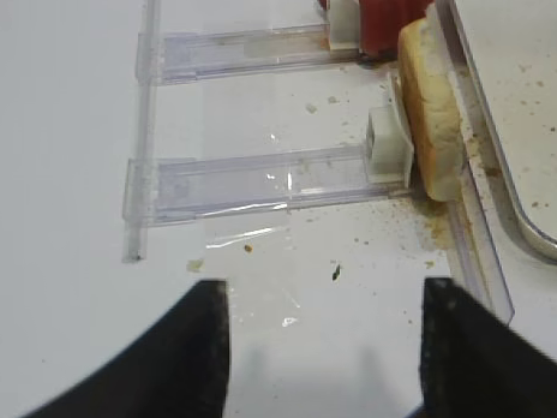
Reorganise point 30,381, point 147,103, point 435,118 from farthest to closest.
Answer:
point 147,103, point 30,381, point 435,118

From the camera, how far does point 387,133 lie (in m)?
0.27

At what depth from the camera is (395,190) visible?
30.7 centimetres

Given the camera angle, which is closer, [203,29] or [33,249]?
[33,249]

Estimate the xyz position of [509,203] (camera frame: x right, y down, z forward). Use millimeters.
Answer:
(118, -3, 294)

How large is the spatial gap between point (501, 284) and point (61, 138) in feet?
0.81

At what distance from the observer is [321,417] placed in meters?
0.26

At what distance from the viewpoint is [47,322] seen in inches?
11.49

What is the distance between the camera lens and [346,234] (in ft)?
0.98

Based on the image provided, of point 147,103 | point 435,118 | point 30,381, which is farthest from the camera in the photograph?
point 147,103

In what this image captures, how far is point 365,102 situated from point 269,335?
0.475ft

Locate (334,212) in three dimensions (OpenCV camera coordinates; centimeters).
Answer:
(2.9, 0.2, 30.6)

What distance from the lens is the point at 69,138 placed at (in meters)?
0.34

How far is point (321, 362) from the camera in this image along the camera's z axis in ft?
0.90

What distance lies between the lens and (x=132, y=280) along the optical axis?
29.8 cm

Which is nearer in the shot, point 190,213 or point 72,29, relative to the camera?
point 190,213

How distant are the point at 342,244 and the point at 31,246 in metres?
0.16

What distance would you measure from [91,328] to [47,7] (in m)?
0.22

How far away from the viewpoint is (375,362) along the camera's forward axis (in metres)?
0.27

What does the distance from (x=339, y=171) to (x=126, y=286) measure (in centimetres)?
12.3

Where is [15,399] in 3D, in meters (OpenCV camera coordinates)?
(-0.117, 0.084, 0.278)

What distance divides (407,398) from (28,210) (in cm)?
21.3

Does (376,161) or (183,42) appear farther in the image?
(183,42)
